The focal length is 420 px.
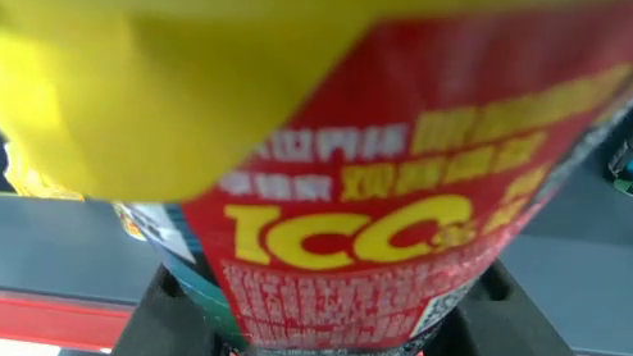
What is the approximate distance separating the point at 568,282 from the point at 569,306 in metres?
0.028

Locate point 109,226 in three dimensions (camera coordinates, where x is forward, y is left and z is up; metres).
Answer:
(0.384, 0.195, -0.045)

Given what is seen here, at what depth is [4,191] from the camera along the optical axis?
0.397 m

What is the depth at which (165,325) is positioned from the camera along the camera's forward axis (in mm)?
75

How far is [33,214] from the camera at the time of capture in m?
0.386

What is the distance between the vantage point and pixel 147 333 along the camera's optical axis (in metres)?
0.073

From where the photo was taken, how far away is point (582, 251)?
42.9 cm

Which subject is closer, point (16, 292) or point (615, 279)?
point (16, 292)

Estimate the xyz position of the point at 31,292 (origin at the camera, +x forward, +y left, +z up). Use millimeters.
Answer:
(326, 234, -94)

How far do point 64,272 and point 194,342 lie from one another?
1.105 feet

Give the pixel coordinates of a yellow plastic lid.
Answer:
(169,99)

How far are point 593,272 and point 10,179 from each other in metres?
0.563

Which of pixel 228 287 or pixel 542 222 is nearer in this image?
pixel 228 287

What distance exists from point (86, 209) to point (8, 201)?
81 millimetres

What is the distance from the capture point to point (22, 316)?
326 mm

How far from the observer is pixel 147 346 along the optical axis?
7.1 cm

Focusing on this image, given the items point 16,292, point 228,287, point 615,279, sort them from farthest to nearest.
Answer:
point 615,279 → point 16,292 → point 228,287

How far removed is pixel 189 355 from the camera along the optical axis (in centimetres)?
6.9
